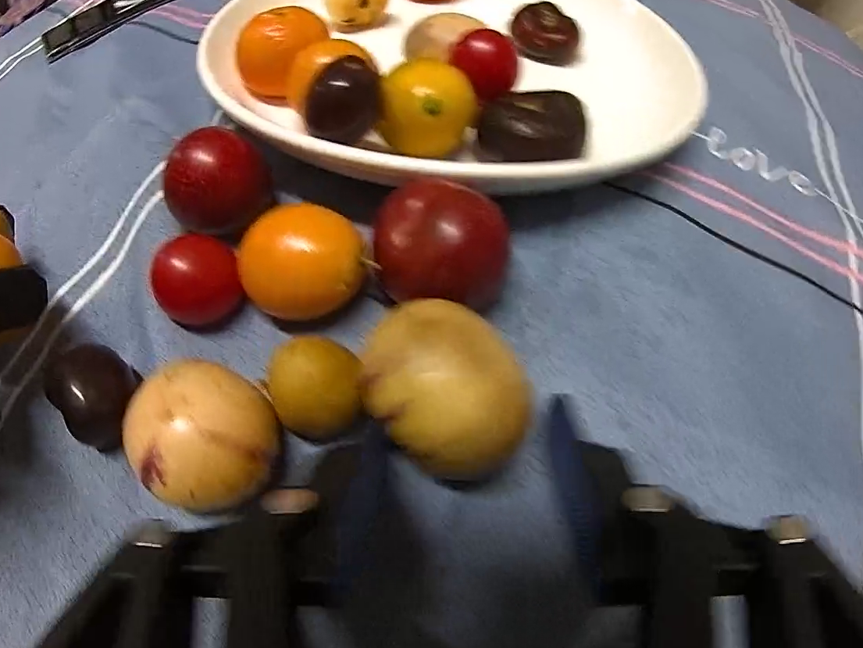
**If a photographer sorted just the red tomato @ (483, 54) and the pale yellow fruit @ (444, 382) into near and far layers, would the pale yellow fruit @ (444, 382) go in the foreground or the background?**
the foreground

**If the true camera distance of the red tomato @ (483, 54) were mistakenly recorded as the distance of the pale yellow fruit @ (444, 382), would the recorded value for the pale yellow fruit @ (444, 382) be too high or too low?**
too high

